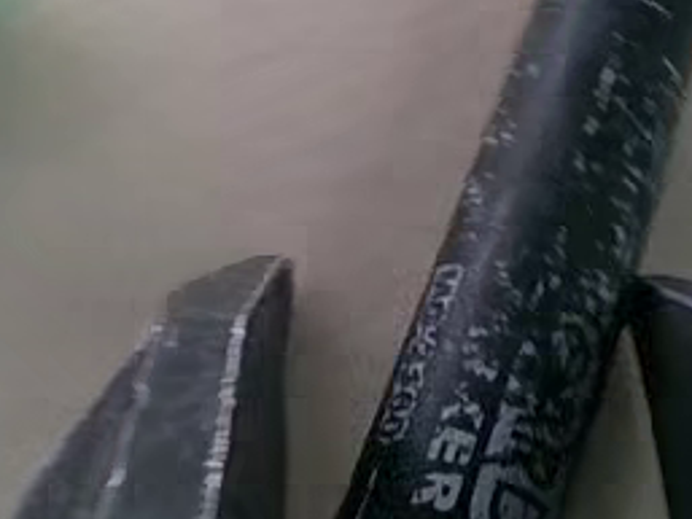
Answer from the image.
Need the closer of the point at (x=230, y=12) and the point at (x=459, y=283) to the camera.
point at (x=459, y=283)
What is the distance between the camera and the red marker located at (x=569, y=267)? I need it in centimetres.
9.1
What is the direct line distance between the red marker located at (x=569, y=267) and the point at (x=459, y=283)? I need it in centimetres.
1.0
